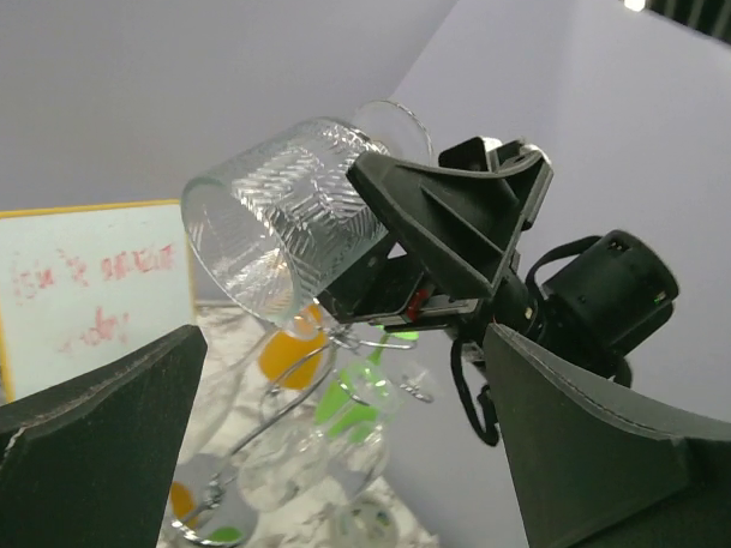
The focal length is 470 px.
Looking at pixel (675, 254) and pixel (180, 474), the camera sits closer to pixel (180, 474).
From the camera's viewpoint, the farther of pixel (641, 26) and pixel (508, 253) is pixel (641, 26).
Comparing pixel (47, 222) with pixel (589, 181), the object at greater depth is pixel (589, 181).
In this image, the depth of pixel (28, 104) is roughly 568 mm.
